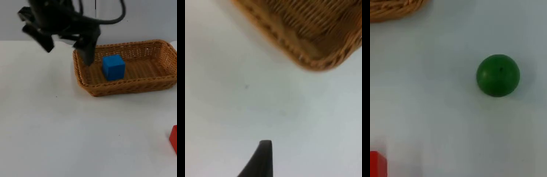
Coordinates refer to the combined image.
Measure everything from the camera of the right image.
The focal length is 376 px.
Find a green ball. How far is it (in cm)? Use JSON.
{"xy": [497, 75], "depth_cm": 37.4}
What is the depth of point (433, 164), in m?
0.382
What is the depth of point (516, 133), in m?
0.391
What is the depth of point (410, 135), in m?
0.392
